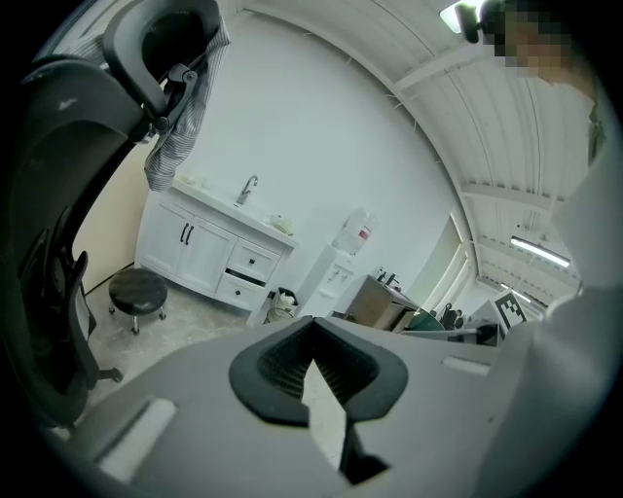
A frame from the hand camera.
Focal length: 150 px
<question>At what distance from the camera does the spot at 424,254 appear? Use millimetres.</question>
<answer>2136 millimetres</answer>
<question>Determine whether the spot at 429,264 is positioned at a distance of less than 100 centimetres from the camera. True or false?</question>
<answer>false</answer>
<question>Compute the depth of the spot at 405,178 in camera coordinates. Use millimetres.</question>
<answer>1574 millimetres</answer>
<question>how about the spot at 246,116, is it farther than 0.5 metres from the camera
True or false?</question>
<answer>true</answer>
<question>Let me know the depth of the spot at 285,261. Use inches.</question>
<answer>37.8 inches</answer>
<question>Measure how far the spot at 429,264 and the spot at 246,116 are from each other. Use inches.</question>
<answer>133.4 inches</answer>
